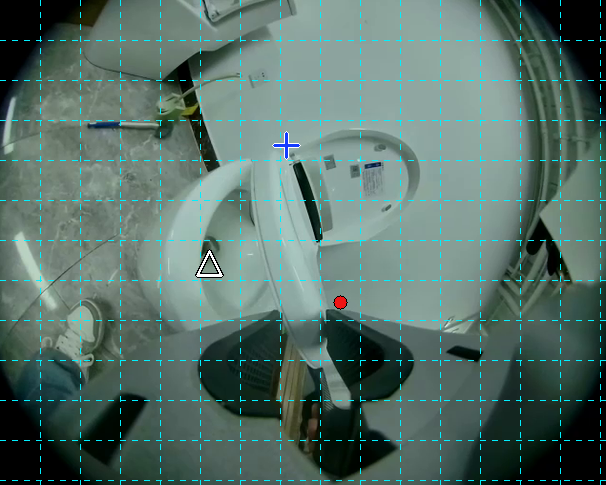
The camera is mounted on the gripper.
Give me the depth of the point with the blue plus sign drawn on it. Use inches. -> 22.8 inches
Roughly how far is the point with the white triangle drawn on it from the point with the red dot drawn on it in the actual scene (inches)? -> 37.7 inches
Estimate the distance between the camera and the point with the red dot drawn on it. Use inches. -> 41.8 inches
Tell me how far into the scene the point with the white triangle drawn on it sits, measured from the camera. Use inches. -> 17.6 inches
